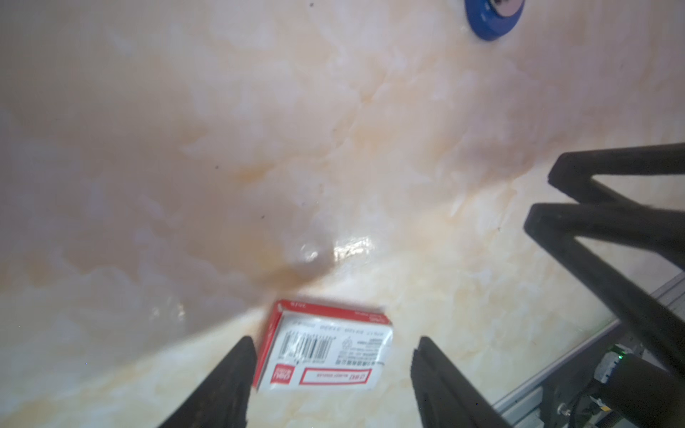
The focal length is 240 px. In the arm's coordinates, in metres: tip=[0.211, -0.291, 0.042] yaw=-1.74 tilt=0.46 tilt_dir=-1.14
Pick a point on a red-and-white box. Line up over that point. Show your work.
Red-and-white box: pixel (326, 345)
Where the gripper would land: (312, 312)
Offset right in the image: about 0.006 m
Offset up in the image: about -0.018 m
Image right, in the arm's axes = (cos(yaw), sin(yaw)) = (cos(-1.74), sin(-1.74)) = (-0.168, -0.986)
Image up, in the arm's axes = (-sin(yaw), cos(yaw)) = (0.986, -0.168)
Move = offset right * image right + offset up * image up = 0.006 * (-0.168, -0.986) + (-0.018) * (0.986, -0.168) = (-0.019, -0.003) m
New position = tip + move = (0.211, -0.291) + (-0.019, -0.003) = (0.192, -0.294) m
Length of the move = sqrt((-0.019)^2 + (-0.003)^2) = 0.019 m
Already lined up (within 0.02 m)? 0.019 < 0.02, so yes
